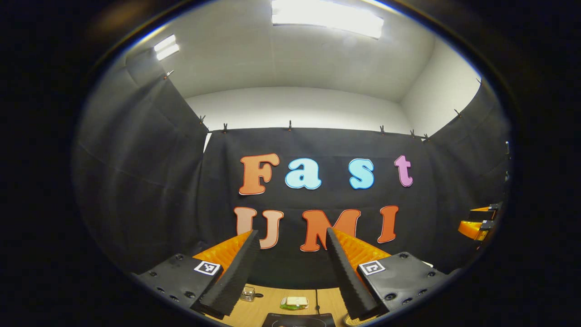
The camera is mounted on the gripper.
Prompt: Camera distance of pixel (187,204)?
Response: 61.2 centimeters

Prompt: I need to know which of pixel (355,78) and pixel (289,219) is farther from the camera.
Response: pixel (355,78)

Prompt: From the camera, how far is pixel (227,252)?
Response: 8.9 centimeters

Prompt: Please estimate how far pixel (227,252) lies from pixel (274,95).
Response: 172.2 centimeters

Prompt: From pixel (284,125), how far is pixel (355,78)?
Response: 132.4 centimeters

